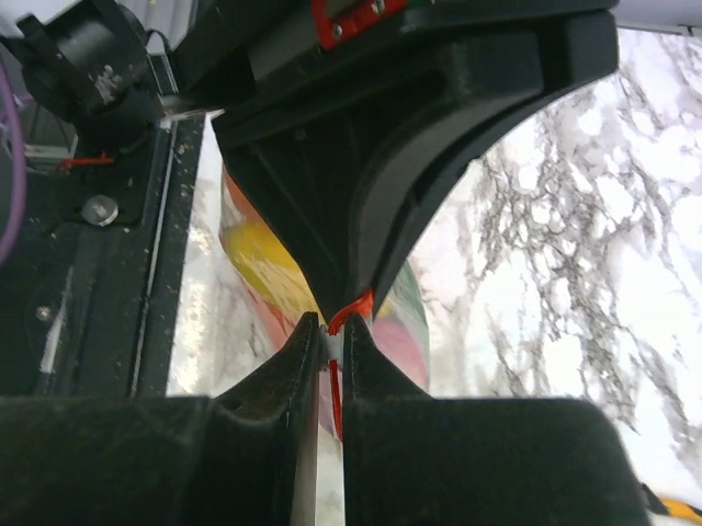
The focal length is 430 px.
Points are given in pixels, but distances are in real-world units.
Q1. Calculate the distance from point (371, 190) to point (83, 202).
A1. 39.6 cm

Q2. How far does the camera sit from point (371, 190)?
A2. 9.7 cm

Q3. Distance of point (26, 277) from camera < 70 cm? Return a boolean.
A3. True

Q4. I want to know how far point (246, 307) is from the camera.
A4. 38.7 cm

